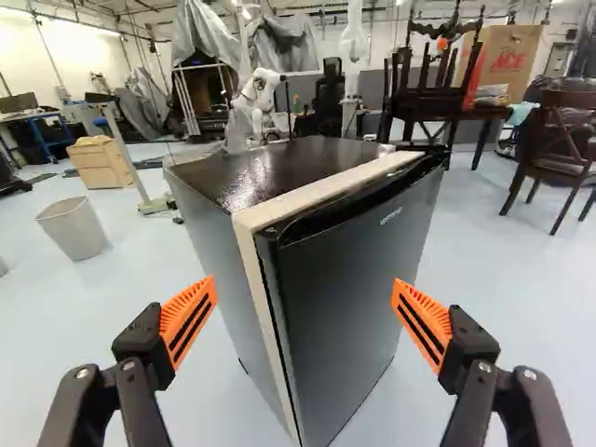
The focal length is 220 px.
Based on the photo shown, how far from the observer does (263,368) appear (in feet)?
1.82

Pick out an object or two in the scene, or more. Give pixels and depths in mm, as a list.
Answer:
- small fridge (349, 308): 416 mm

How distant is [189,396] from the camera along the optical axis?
80.9 centimetres

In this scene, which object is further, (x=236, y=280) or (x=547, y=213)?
(x=547, y=213)

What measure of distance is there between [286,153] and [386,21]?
26.008 feet

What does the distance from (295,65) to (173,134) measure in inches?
171.31

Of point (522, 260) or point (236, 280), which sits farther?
point (522, 260)

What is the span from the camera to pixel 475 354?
0.345 feet

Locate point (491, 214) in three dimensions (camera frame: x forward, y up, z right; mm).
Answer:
(1851, 145, 1540)

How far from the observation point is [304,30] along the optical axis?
127.87 inches

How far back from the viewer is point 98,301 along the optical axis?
123.9cm

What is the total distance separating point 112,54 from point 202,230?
8.84 metres

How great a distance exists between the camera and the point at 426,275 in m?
1.28

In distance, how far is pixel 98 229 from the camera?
5.310 feet

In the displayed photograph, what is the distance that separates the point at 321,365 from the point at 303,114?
9.175 feet

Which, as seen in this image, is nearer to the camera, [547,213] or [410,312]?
[410,312]

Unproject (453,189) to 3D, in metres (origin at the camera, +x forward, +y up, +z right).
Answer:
(2.348, 0.450, 1.540)

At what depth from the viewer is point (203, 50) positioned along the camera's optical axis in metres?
4.12
